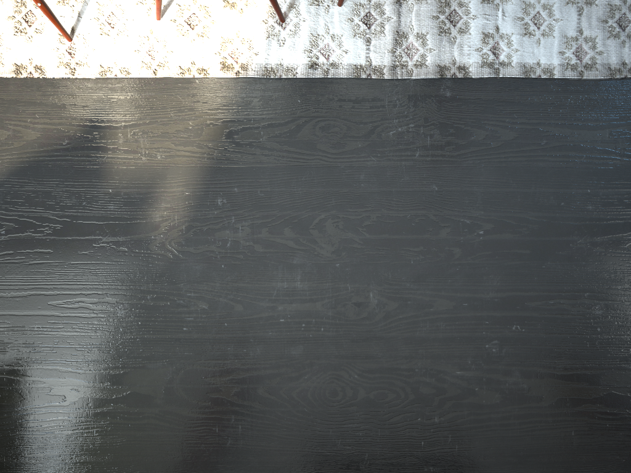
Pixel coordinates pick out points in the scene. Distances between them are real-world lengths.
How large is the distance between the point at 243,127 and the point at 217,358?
73 cm

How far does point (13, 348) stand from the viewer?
1.71 metres

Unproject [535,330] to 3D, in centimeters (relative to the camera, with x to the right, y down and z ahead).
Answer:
(69, 29, 171)

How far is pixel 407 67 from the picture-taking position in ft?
5.60

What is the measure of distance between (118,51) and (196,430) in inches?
47.8

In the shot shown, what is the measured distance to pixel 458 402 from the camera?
1.71 m

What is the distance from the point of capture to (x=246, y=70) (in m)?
1.71

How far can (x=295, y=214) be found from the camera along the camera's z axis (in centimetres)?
171

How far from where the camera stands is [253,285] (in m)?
1.71

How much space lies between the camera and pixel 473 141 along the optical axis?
1713mm

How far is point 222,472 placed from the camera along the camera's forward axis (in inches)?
67.4

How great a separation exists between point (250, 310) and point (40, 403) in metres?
0.72

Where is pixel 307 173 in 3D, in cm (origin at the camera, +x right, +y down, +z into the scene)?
(-3, -20, 171)

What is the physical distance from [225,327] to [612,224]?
4.13ft

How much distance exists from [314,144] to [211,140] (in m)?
0.32

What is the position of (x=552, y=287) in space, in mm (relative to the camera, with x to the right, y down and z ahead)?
(743, 159, 1713)

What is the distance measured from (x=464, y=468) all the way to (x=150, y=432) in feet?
3.25

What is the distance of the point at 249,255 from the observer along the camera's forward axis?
171 centimetres
